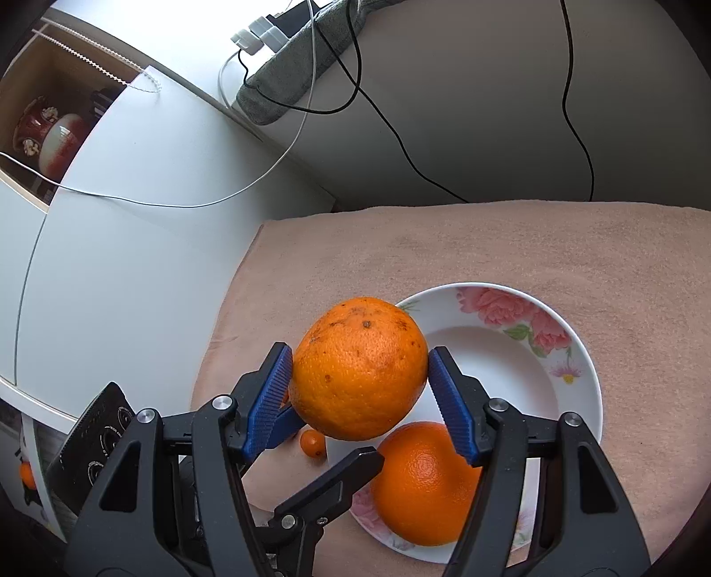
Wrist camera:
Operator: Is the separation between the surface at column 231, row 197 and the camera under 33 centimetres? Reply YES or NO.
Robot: NO
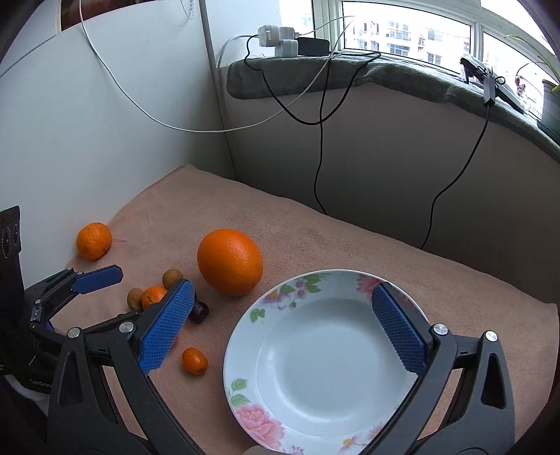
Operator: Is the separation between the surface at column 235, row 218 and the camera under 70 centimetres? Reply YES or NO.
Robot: YES
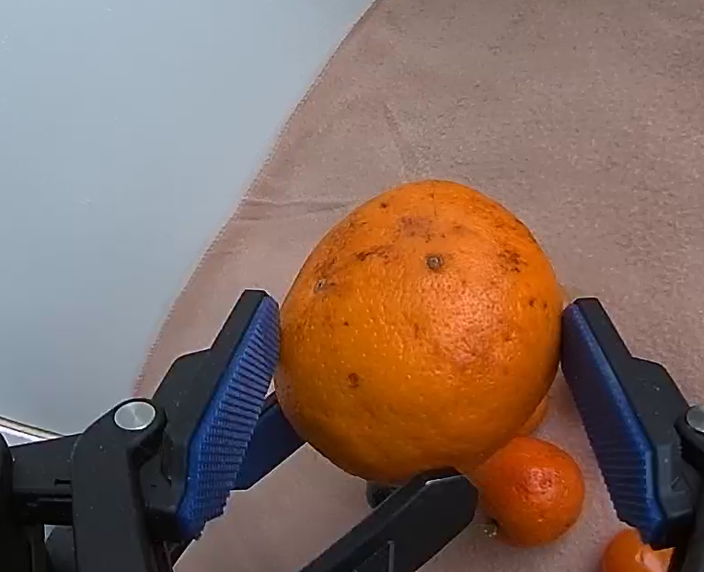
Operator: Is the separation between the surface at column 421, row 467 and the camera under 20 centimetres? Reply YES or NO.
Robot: YES
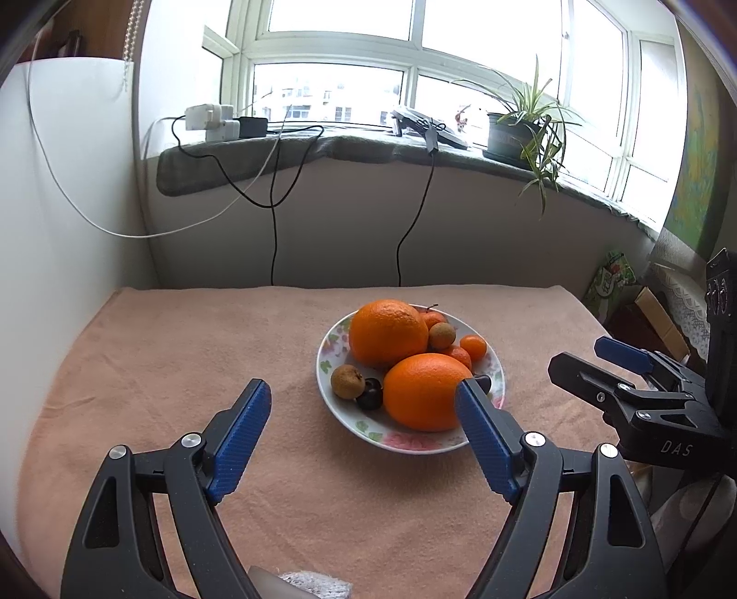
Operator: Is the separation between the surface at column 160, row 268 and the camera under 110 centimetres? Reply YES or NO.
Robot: YES
